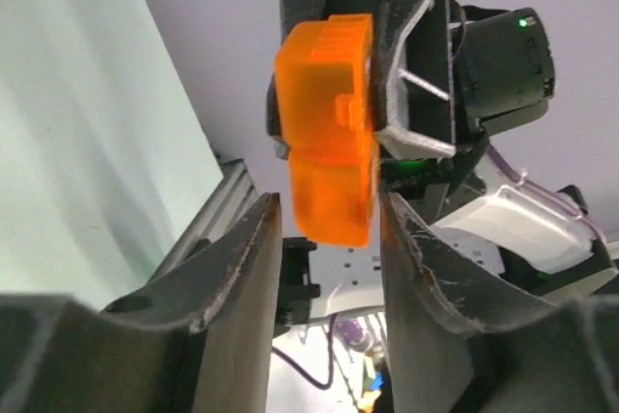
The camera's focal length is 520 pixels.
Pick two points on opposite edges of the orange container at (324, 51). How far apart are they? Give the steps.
Physical size ≈ 6.1 cm
Edges: (322, 21), (331, 244)
Size in the image = √((331 - 322)² + (244 - 21)²) = 223 px
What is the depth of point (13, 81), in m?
0.421
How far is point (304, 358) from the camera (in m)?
0.840
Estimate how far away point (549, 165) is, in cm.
77.4
